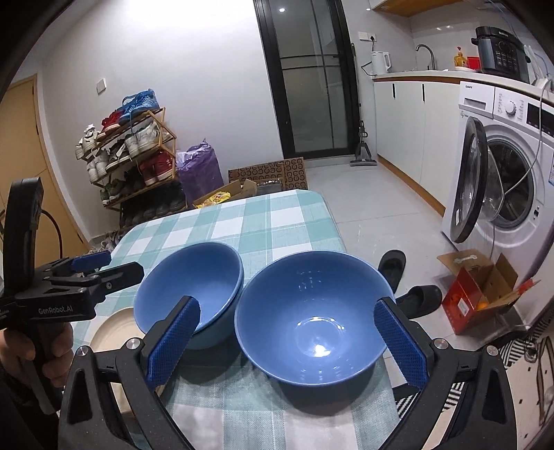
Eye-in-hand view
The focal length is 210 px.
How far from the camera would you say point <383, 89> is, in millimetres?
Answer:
1334
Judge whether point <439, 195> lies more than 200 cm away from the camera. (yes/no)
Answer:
no
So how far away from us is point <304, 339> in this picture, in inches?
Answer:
10.0
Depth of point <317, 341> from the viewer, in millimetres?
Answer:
249
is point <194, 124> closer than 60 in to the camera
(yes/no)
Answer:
yes
